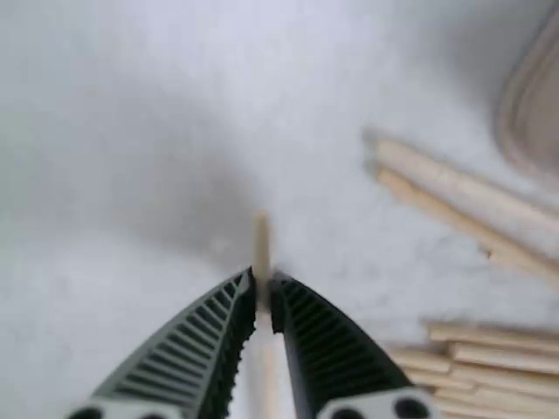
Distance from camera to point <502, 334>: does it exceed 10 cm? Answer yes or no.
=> yes
